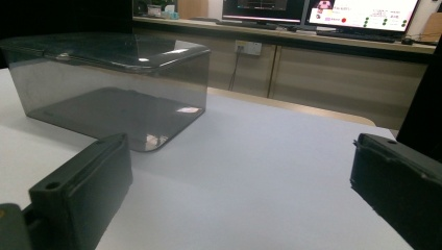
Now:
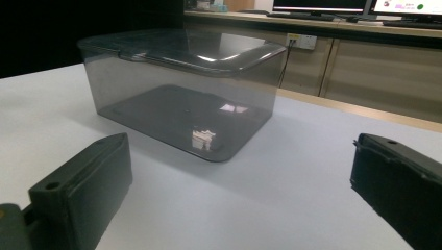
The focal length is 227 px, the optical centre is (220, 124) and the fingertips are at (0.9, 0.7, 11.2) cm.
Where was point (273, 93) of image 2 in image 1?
[204, 91]
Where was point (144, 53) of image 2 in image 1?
[68, 52]
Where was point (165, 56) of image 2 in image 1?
[89, 56]
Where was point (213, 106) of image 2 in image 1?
[140, 103]
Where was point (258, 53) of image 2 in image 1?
[181, 53]
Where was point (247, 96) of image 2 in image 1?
[172, 92]
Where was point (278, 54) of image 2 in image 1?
[203, 55]
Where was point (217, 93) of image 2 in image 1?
[139, 89]
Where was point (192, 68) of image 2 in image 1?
[113, 65]
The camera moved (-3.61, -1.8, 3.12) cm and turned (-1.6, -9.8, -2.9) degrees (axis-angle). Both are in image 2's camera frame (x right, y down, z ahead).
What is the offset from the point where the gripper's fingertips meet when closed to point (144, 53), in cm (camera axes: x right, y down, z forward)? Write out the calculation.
Same point in image 1: (68, 52)
Lens distortion: small
Without the rotation = (68, 52) rotated by (1.6, 9.8, 2.9) degrees = (121, 46)
Parallax in x = 121 - 144 = -23 px
Pixels from centre = 121 - 220 = -99 px
Depth = (focal length * move right - pixels from centre * move ahead) / parallax = (227 * (-3.61) - (-99) * 3.12) / (-23) = (-819.47 - (-308.88)) / (-23) = -510.59 / (-23) = 22.2 cm
Right of the camera = (x - centre x) * depth / focal length = (144 - 220) * 22.2 / 227 = -7.4 cm
Down from the camera = (y - centre y) * depth / focal length = (53 - 124) * 22.2 / 227 = -6.9 cm
Offset = (right, down, depth) - fingertips = (-7.4, -6.9, 22.2) - (0.9, 0.7, 11.2) = (-8.3, -7.6, 11.0) cm
Between the fingers? no
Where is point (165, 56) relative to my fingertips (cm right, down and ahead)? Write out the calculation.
Same point in image 1: (89, 56)
Lens distortion: small
Without the rotation = (89, 56) rotated by (1.6, 9.8, 2.9) degrees = (139, 49)
Parallax in x = 139 - 165 = -26 px
Pixels from centre = 139 - 220 = -81 px
Depth = (focal length * move right - pixels from centre * move ahead) / parallax = (227 * (-3.61) - (-81) * 3.12) / (-26) = (-819.47 - (-252.72)) / (-26) = -566.75 / (-26) = 21.8 cm
Right of the camera = (x - centre x) * depth / focal length = (165 - 220) * 21.8 / 227 = -5.3 cm
Down from the camera = (y - centre y) * depth / focal length = (56 - 124) * 21.8 / 227 = -6.5 cm
Offset = (right, down, depth) - fingertips = (-5.3, -6.5, 21.8) - (0.9, 0.7, 11.2) = (-6.2, -7.2, 10.6) cm
Between the fingers? no
